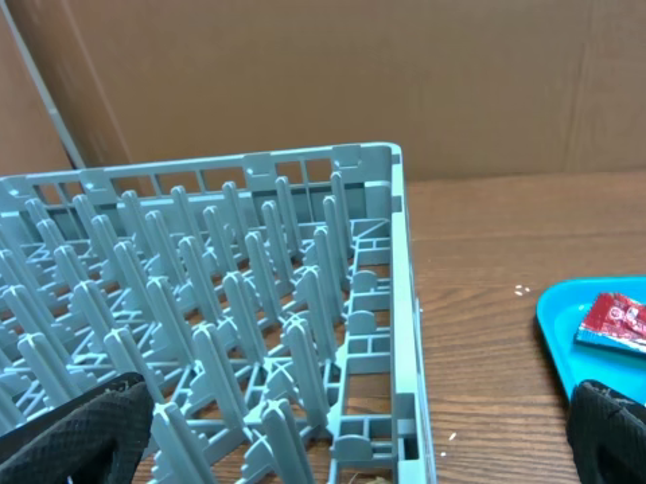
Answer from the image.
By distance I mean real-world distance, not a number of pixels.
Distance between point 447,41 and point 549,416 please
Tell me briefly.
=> Looks like 16.8 in.
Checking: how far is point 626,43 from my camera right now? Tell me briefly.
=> 18.4 in.
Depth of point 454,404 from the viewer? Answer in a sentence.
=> It's roughly 11.1 in from the lens.
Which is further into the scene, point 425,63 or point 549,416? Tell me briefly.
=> Point 425,63.
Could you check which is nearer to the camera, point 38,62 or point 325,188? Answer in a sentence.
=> That would be point 325,188.
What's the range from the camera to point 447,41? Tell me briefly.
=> Roughly 19.9 in from the viewpoint.
